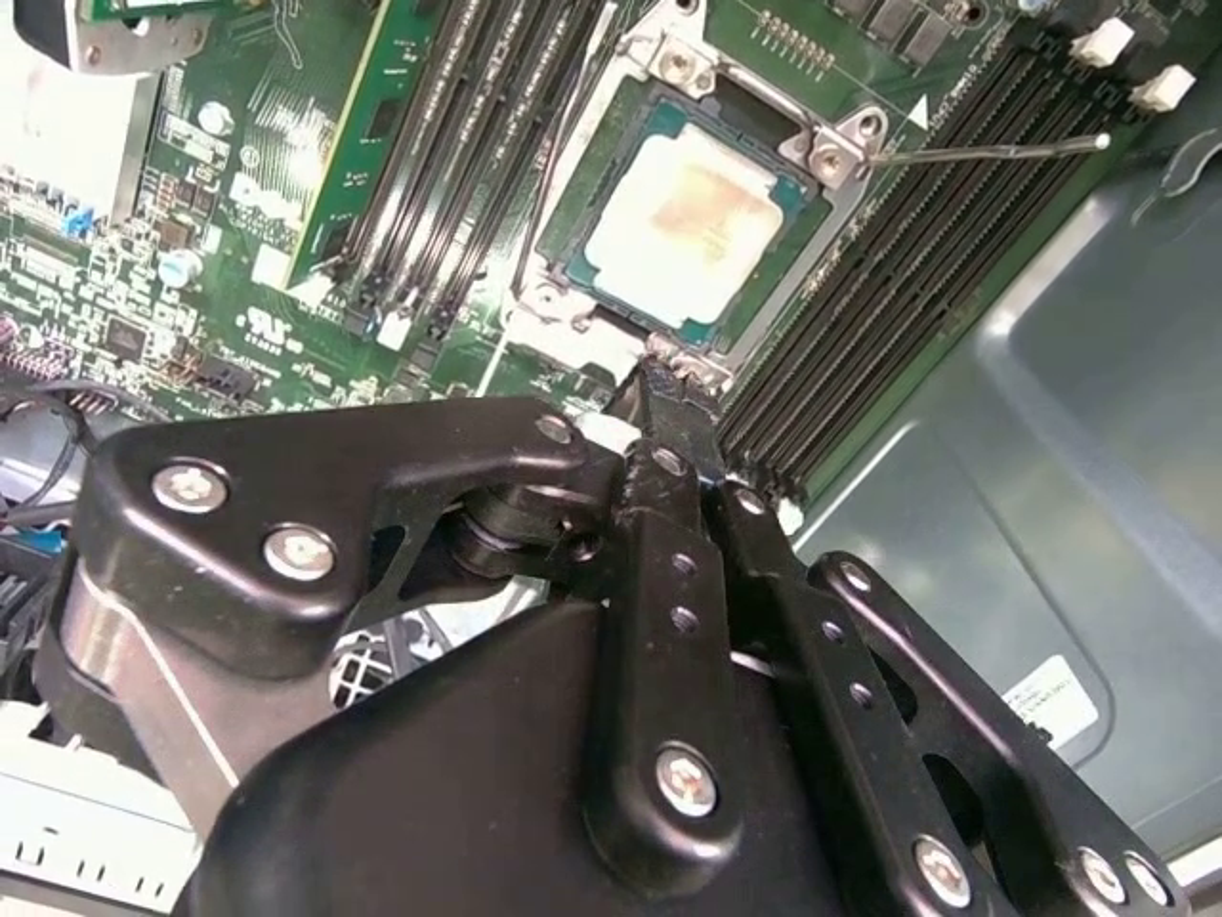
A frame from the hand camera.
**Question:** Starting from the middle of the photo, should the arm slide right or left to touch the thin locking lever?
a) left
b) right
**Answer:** b) right

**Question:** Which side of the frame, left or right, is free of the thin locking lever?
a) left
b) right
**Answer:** a) left

